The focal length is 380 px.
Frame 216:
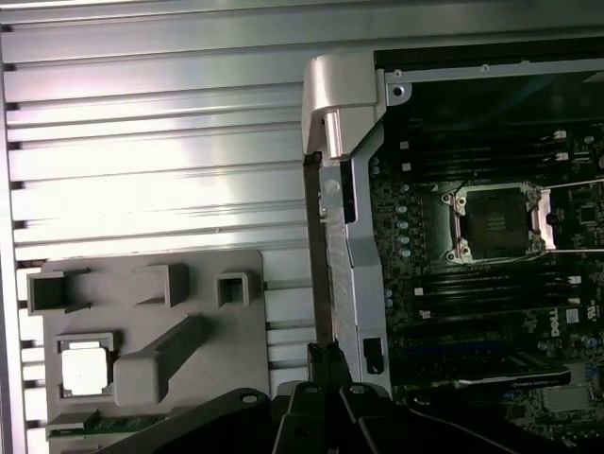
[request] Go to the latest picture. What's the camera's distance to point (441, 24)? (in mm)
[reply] Point (441, 24) sits about 373 millimetres away.
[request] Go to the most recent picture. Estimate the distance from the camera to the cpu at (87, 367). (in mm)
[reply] Close to 347 millimetres.
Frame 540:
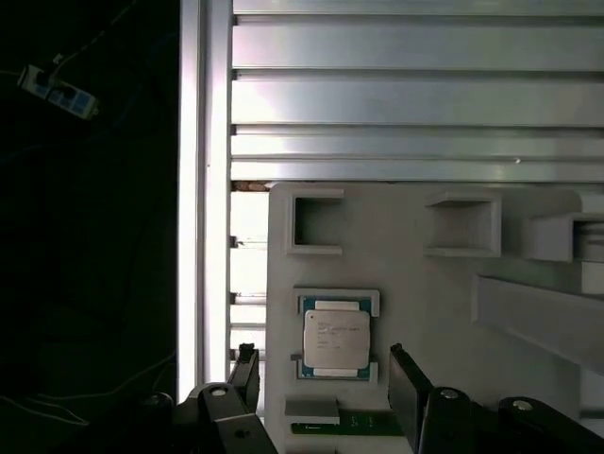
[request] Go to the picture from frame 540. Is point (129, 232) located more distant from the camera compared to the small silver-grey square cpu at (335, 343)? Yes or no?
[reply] yes
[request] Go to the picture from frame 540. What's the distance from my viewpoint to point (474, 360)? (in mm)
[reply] I'd say 254 millimetres.
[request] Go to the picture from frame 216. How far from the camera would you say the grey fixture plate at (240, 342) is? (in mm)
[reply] Estimated at 364 millimetres.
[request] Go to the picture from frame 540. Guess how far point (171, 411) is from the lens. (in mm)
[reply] Estimated at 100 millimetres.
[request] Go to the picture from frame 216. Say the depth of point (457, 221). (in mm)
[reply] Approximately 350 millimetres.
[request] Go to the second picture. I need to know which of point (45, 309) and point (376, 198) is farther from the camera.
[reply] It would be point (45, 309).
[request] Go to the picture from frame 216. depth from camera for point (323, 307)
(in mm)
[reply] 354 millimetres or so.
